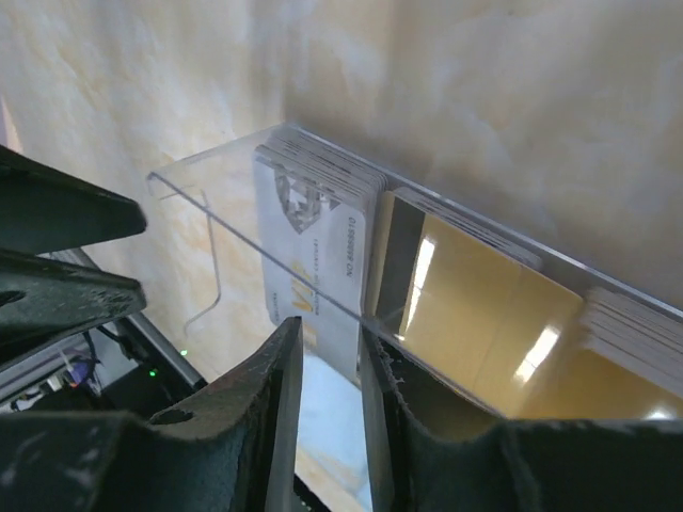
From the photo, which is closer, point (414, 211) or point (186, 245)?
point (414, 211)

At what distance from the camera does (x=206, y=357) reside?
1.380ft

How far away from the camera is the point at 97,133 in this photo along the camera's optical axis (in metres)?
0.341

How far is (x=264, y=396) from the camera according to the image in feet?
0.276

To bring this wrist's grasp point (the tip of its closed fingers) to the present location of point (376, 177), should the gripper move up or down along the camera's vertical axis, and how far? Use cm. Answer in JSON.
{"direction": "up", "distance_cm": 4.9}

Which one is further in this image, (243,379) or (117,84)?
(117,84)

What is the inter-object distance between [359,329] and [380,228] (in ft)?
0.131

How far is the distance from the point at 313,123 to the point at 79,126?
0.270 m

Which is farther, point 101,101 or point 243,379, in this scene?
point 101,101

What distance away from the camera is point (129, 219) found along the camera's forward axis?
17.7 centimetres

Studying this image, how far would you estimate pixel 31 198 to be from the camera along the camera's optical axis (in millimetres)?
159

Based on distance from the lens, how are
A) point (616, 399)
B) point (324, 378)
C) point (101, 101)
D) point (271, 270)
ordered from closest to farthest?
point (616, 399)
point (271, 270)
point (324, 378)
point (101, 101)

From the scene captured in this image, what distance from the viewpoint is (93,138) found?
1.157 feet

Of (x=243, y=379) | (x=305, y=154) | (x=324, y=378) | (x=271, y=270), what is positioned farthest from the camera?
(x=324, y=378)

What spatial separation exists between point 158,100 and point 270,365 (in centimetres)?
21.1

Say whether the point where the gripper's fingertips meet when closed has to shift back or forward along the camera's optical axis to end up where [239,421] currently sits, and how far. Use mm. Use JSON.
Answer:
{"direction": "back", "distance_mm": 82}

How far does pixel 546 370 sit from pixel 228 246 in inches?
7.74

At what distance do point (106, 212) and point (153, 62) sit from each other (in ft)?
0.362

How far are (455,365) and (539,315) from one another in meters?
0.045

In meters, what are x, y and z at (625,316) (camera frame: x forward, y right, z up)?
(0.130, 0.081, -0.017)

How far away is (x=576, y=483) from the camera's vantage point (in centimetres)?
3.0

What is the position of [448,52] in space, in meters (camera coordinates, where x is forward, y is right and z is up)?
(0.131, 0.030, 0.058)

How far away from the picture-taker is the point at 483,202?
146 mm

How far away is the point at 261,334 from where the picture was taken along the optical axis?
310 millimetres

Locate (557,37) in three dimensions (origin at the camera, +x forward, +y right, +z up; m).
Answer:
(0.110, 0.052, 0.053)

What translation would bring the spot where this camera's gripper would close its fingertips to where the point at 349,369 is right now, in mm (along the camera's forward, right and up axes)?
(51, 7, -28)

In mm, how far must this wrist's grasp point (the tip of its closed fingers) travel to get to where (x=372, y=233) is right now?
37
